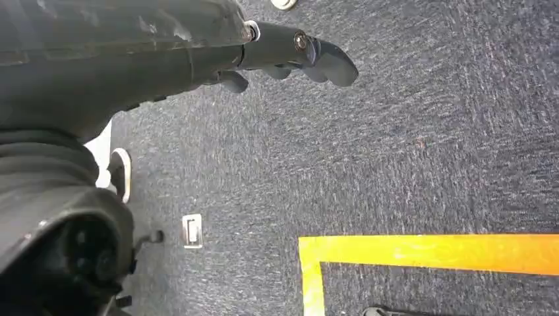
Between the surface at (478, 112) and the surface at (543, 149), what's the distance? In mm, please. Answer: 108 mm.
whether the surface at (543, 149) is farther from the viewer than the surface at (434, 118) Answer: No.
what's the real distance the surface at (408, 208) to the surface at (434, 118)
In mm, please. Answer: 178 mm.
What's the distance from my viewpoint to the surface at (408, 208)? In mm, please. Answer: 550 mm.
